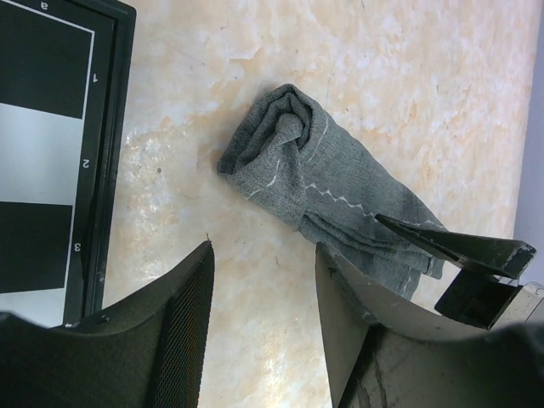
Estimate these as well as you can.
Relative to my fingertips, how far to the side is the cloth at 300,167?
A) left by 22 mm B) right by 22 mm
B)

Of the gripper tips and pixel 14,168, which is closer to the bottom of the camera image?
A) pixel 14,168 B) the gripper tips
B)

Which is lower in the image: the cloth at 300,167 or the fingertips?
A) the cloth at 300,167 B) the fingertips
B)

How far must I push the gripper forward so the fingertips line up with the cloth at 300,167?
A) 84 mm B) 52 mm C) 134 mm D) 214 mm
A)

